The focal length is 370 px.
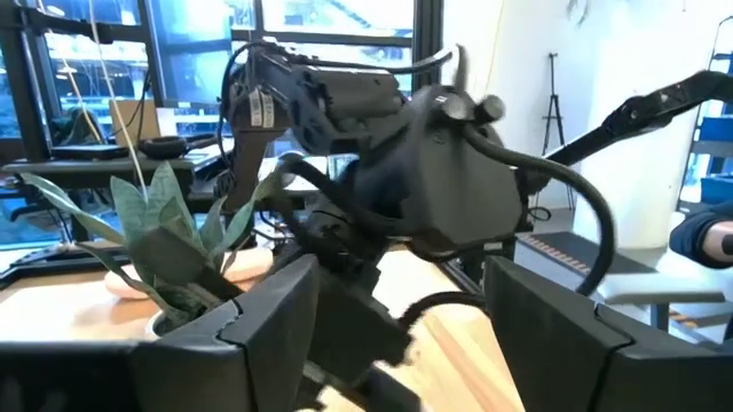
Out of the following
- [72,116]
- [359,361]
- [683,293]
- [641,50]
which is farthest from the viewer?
[641,50]

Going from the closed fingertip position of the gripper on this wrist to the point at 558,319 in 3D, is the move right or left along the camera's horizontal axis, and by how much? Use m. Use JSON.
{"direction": "right", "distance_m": 0.026}

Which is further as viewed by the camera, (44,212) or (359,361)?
(44,212)

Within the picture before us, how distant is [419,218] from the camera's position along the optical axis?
7.05 inches

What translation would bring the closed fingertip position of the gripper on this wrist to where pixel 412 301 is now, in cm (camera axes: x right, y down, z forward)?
(5.6, 12.1, 45.9)

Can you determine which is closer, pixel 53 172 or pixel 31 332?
pixel 31 332

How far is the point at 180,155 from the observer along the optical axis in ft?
3.338

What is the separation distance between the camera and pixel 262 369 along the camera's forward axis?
0.065 m

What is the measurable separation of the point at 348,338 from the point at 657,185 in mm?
3635

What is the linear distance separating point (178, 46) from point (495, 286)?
1054 mm

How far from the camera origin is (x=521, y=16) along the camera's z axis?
336.8 cm

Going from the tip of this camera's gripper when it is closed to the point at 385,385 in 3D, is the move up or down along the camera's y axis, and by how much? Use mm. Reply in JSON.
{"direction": "down", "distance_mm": 71}

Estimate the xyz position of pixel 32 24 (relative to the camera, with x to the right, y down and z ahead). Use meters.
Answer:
(-0.920, -0.506, 1.004)

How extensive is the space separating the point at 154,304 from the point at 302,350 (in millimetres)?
563

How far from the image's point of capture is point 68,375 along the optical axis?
0.114 ft

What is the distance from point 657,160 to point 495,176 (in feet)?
11.532

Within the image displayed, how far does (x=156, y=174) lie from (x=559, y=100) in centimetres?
392.6

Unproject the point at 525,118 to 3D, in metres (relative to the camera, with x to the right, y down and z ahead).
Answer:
(1.503, -0.887, 3.576)

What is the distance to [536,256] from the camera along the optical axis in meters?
2.945

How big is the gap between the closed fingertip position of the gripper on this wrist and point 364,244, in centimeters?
10.3

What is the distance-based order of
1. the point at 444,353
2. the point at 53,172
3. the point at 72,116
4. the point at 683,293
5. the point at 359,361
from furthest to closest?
the point at 72,116
the point at 53,172
the point at 683,293
the point at 444,353
the point at 359,361

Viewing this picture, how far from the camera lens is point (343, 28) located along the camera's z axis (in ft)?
9.818

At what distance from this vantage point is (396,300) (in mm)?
568

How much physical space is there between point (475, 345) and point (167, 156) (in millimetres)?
921

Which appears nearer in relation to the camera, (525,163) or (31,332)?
(525,163)

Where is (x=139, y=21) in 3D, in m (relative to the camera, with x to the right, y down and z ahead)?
(-0.525, -0.430, 0.834)

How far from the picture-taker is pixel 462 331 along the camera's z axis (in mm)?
491
